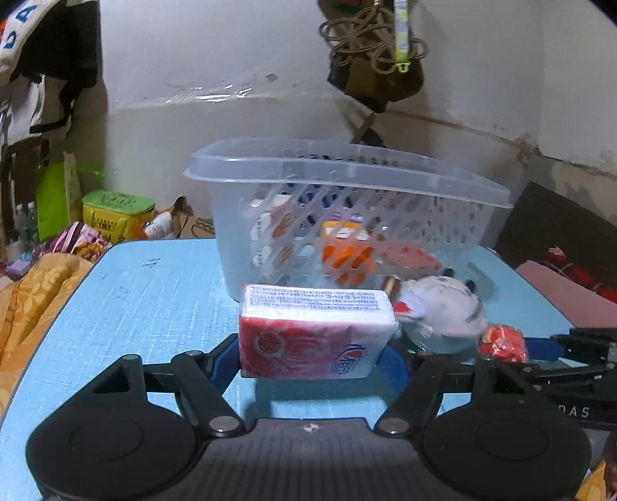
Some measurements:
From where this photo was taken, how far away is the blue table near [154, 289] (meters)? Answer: 0.253 metres
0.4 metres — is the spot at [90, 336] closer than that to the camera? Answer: Yes
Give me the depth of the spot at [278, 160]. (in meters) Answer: 0.167 metres
